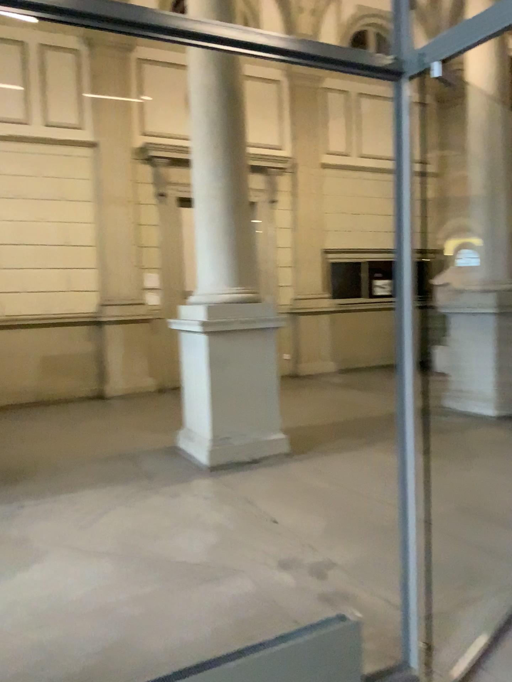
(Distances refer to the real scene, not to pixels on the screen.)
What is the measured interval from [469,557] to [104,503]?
100 inches

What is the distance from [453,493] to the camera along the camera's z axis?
417 centimetres

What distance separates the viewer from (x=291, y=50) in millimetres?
1871

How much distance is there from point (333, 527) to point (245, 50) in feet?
9.43

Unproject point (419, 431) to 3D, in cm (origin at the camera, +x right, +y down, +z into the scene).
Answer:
(61, 35, 214)

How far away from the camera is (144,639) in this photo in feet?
8.31

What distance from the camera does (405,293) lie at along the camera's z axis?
203cm

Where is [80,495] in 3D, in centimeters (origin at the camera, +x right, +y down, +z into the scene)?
(-137, 121, 438)

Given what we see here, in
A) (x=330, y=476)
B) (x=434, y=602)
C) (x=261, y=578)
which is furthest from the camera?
(x=330, y=476)

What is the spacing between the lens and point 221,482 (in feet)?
15.2

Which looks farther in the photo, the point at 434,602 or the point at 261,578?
the point at 261,578

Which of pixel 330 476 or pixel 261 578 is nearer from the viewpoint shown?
pixel 261 578

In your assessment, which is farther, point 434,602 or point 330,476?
point 330,476

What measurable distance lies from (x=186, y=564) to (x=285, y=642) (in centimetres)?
153

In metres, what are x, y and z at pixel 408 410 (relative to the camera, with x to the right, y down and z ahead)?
(0.58, 0.27, 2.16)

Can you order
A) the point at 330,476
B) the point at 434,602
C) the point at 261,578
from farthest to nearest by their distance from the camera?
the point at 330,476 → the point at 261,578 → the point at 434,602

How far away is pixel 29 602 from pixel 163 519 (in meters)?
1.14

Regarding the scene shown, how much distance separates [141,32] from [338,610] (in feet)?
8.34

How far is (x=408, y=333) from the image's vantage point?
6.83 feet

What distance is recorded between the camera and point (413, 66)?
79.3 inches

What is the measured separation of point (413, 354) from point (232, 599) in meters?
1.61

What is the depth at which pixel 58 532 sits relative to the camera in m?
3.71

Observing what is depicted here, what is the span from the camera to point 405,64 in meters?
2.03
